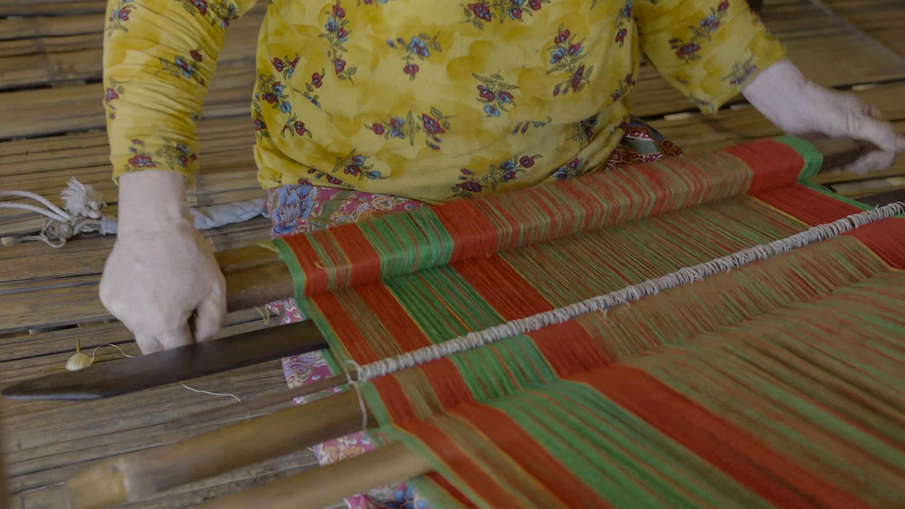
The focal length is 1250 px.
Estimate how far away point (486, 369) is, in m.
1.212
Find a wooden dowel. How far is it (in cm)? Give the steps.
Pixel: (254, 404)
Edge pixels: (164, 427), (345, 379)
Size in pixels = sqrt((345 - 164)**2 + (427 - 379)**2) = 187 px
Actual size ~ 16.7 cm
Distance from the camera = focal length * actual size / size in pixels = 1250 * 16.7 / 187 = 111.6 cm
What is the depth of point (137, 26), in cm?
131.1
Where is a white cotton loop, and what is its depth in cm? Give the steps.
Pixel: (356, 389)
Edge pixels: (349, 359), (367, 429)
Size in pixels = sqrt((367 - 349)**2 + (429 - 359)**2) = 72 px
Actual size ~ 6.6 cm
Distance from the camera = focal length * actual size / size in pixels = 1250 * 6.6 / 72 = 114.6 cm
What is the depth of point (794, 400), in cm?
115.9
